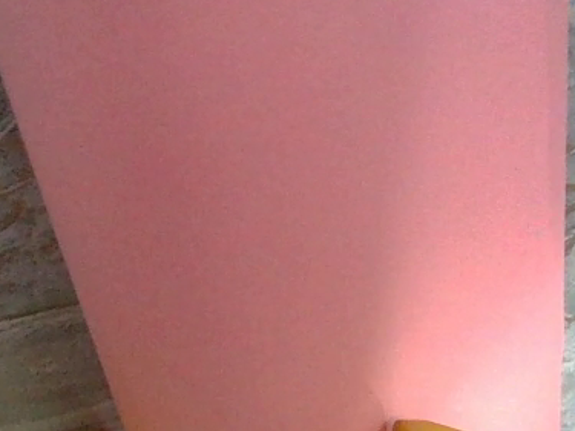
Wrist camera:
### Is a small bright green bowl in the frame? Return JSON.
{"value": false}

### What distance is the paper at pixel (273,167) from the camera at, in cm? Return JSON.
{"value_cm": 8.2}

